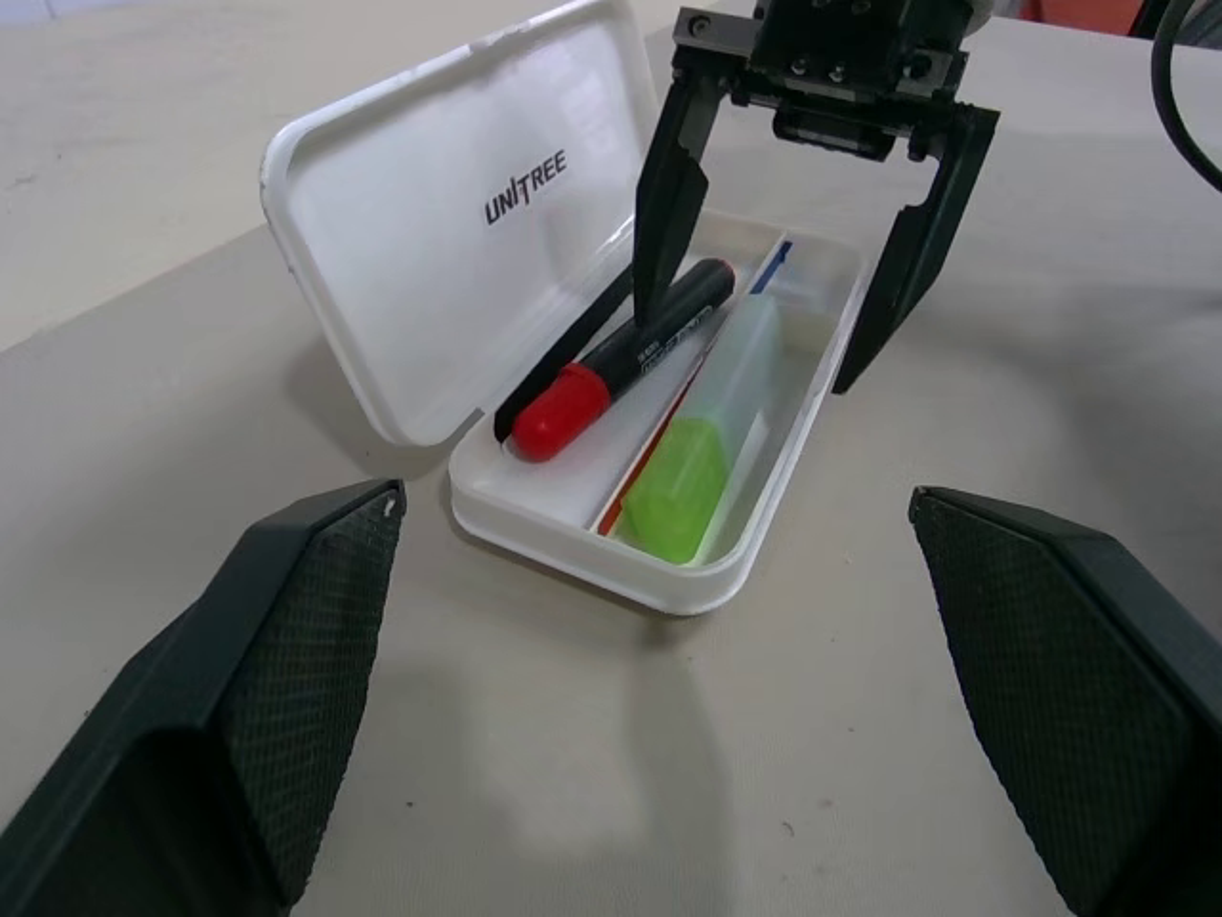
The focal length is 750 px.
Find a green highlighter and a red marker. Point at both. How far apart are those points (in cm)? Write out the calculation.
Green highlighter: pixel (673, 501), depth ≈ 17.0 cm
Red marker: pixel (600, 377), depth ≈ 19.5 cm
Gap across the image ≈ 3.5 cm
Depth gap = 19.5 − 17.0 = 2.5 cm
Distance = √(gap across the image² + depth gap²) = √(3.5² + 2.5²) = 4.3 cm
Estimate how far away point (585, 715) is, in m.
0.151
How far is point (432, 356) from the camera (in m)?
0.169
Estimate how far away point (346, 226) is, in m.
0.144
